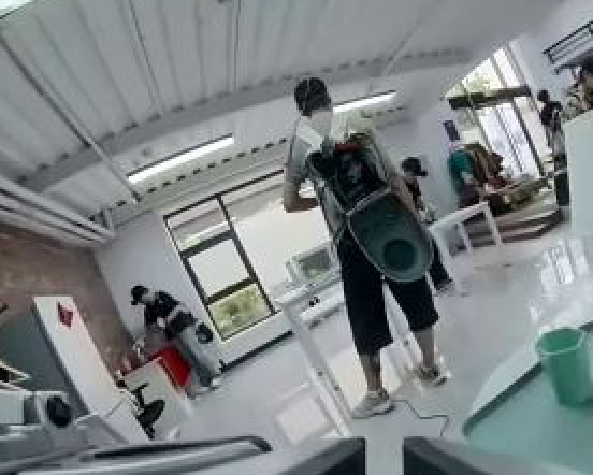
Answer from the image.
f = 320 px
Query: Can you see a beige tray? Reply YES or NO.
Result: NO
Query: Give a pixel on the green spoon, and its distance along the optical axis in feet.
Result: I can't tell, because I don't see any green spoon.
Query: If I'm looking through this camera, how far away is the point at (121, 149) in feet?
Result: Close to 10.4 feet.
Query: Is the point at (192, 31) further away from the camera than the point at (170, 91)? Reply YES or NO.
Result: NO
